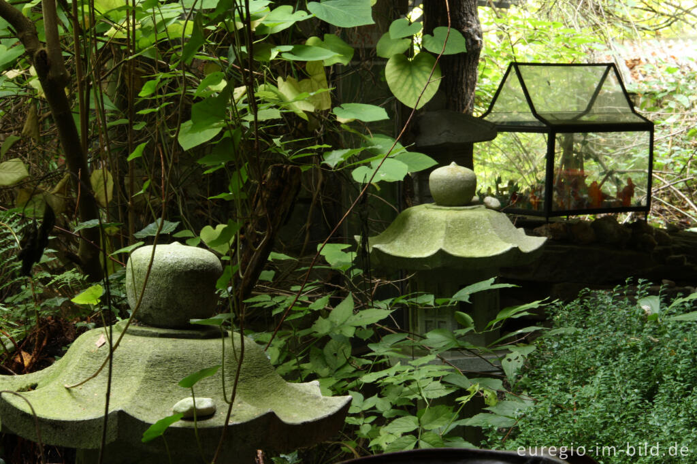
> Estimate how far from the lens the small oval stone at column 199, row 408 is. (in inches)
Approx. 50.3 in
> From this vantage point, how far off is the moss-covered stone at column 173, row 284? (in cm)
Approx. 137.3 cm
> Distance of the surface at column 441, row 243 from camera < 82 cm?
No
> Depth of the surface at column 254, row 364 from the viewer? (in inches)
Approx. 54.4 in
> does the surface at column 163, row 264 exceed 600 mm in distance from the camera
Yes
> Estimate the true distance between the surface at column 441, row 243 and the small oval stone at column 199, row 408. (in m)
Approx. 0.784 m
